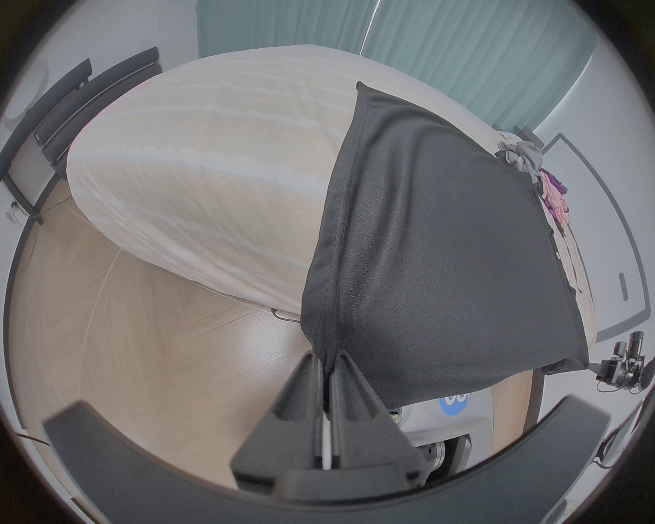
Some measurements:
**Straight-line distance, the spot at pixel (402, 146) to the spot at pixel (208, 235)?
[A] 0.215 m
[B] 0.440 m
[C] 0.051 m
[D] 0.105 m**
A

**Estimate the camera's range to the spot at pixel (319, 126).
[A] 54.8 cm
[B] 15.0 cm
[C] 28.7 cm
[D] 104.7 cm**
B

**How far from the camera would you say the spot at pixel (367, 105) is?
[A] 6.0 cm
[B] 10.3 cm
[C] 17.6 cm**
C

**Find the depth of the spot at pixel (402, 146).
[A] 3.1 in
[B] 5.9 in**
B

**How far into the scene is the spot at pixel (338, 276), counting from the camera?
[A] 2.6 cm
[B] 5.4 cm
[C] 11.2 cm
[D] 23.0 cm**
C

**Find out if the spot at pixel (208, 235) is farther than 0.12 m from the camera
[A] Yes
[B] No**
A

